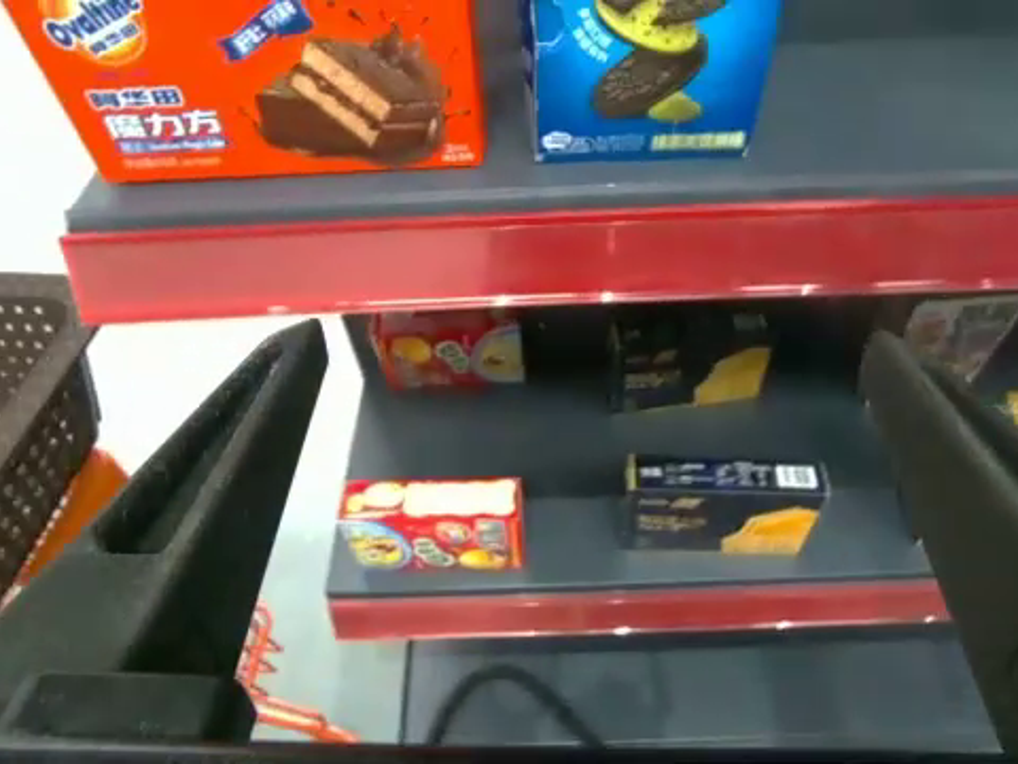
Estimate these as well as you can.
length the red-and-yellow box at pixel (x=431, y=527) please
A rough figure will do.
15 centimeters
If I'm looking through this camera, how far away is the red-and-yellow box at pixel (x=431, y=527)? A rough figure will do.
58 centimeters
Please tell me the depth of the dark blue box at pixel (x=726, y=504) as seen from the camera. A rough figure will do.
58 centimeters
